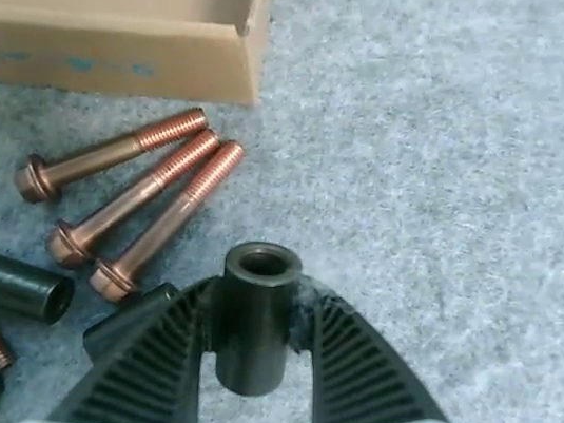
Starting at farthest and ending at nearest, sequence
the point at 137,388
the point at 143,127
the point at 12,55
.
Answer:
the point at 143,127, the point at 12,55, the point at 137,388

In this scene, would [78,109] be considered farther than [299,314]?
Yes

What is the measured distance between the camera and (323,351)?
3.90 inches

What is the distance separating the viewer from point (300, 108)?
0.628ft

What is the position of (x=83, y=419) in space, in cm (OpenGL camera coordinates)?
(-3.2, -3.4, -7.9)

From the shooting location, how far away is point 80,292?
0.185 meters

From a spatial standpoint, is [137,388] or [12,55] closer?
[137,388]

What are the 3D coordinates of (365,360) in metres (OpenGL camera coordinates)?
(0.017, -0.029, -0.095)

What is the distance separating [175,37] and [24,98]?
93mm

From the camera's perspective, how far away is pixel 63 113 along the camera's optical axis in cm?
19.5

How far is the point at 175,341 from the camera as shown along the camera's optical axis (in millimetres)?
101

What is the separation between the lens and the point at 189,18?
19.6 cm

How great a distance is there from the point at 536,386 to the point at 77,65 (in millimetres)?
200

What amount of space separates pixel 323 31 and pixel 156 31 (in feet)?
0.264

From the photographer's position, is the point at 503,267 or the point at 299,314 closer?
the point at 299,314

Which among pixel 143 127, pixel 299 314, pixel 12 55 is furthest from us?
pixel 143 127

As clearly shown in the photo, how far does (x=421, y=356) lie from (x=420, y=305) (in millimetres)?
18

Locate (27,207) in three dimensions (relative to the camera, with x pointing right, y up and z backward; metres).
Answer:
(-0.101, 0.002, -0.190)

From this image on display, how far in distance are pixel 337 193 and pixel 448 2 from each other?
0.305 feet

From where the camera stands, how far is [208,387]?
176mm

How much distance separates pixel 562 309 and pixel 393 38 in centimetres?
12.2

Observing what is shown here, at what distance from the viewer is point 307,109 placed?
19.1 cm

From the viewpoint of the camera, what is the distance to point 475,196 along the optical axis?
0.183 m
